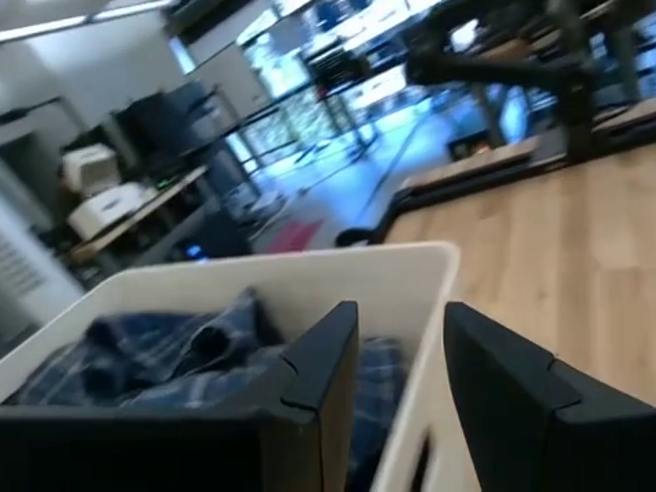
The depth at pixel (473,257) is 64.1 cm.
Between pixel (502,161) and pixel (463,280), the one more in the foreground is pixel (463,280).
Between pixel (554,308) and pixel (142,250), the one lying at greater depth is pixel (142,250).
